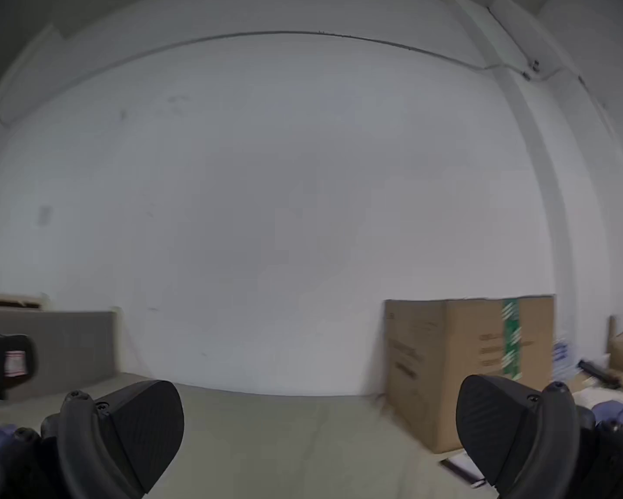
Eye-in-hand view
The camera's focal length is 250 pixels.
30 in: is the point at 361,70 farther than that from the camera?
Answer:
yes
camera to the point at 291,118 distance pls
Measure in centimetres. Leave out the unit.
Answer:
145.7
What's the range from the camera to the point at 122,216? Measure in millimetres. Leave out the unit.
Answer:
1285
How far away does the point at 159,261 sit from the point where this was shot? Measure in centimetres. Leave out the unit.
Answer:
123.4
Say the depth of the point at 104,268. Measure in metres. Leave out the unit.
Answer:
1.209
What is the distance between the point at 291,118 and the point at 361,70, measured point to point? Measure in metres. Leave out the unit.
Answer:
0.770
